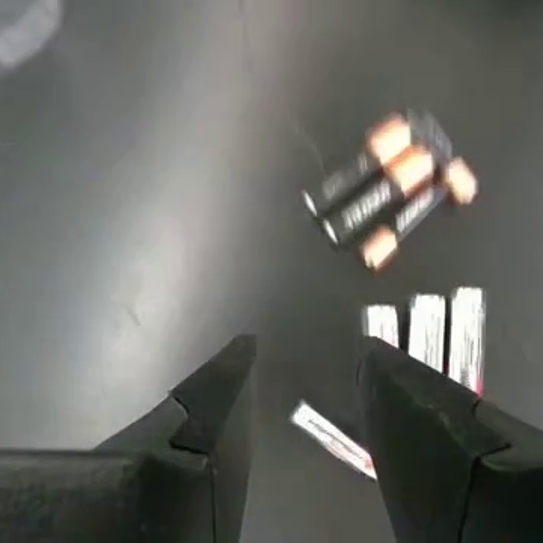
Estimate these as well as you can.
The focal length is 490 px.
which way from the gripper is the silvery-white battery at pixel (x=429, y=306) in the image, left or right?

right

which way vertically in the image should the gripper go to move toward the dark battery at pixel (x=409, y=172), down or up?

up

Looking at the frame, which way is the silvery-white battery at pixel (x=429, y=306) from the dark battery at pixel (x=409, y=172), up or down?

down

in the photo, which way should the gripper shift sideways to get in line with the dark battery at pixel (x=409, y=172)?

right

